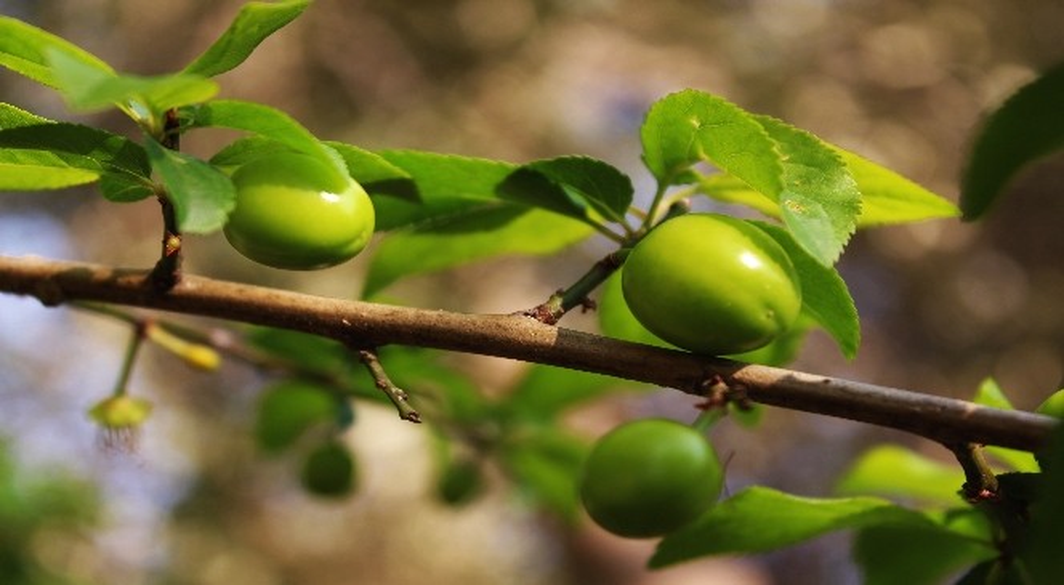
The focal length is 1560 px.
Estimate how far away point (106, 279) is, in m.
0.224
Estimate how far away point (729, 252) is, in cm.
20.2
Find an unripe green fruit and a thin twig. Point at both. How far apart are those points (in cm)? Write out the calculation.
Unripe green fruit: pixel (712, 284), depth ≈ 20.1 cm
Thin twig: pixel (169, 218), depth ≈ 21.4 cm
Difference across the image ≈ 7.3 cm
Depth difference = 21.4 − 20.1 = 1.3 cm
Total distance = √(difference across the image² + depth difference²) = √(7.3² + 1.3²) = 7.4 cm
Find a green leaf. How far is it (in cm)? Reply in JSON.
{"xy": [779, 523], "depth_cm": 22.8}
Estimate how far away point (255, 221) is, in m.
0.205
